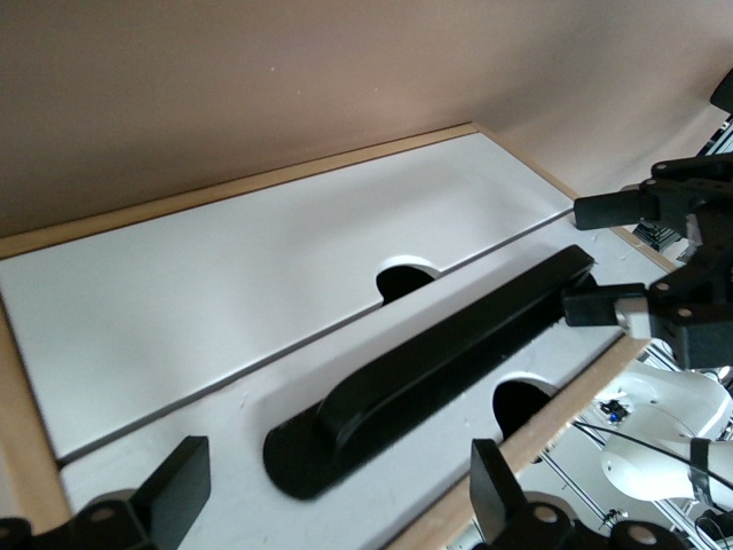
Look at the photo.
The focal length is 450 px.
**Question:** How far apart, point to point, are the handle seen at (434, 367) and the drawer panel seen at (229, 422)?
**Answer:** About 3.4 in

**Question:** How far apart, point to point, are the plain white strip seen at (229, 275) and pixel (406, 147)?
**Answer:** About 7.0 in

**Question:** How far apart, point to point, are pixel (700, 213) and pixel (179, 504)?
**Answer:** About 11.4 in

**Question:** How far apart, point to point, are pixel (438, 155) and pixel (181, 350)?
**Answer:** About 9.2 in

